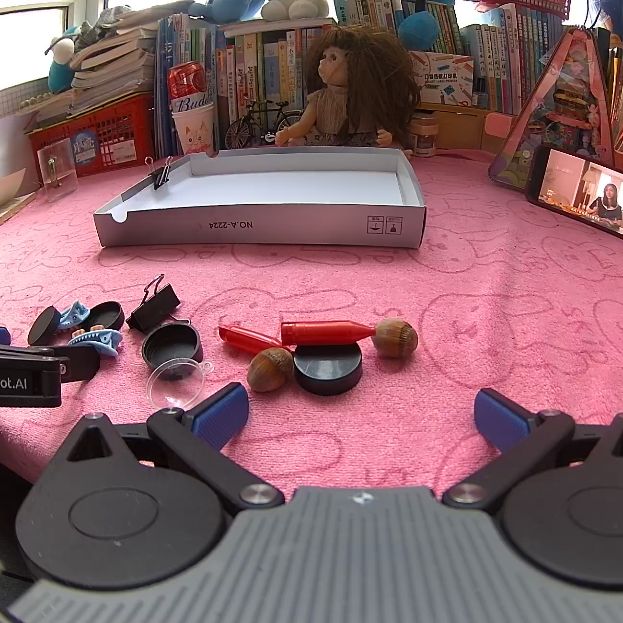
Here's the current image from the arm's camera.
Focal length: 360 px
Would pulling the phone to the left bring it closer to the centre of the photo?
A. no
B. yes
B

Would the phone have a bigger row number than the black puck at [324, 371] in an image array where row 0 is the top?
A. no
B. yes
A

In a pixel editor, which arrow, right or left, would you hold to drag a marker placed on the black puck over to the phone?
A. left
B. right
B

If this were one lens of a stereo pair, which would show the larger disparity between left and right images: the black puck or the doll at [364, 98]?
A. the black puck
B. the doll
A

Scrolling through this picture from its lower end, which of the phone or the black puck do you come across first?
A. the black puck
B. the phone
A

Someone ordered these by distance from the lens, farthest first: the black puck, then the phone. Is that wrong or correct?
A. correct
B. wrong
B

